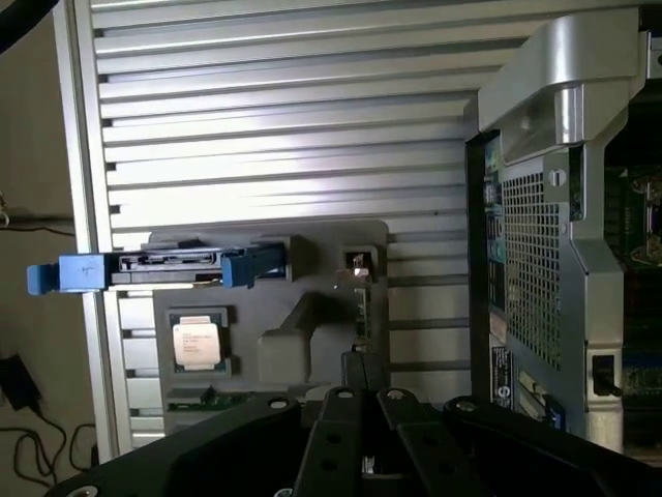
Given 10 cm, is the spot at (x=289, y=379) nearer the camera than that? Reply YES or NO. NO
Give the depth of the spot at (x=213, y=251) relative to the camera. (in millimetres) 221 mm
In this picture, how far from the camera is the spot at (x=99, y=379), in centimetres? 39.3 cm
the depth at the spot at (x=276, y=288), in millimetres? 366 mm
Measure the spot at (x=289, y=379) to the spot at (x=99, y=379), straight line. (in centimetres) 26.6 cm
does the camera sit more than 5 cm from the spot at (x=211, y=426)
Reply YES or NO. YES
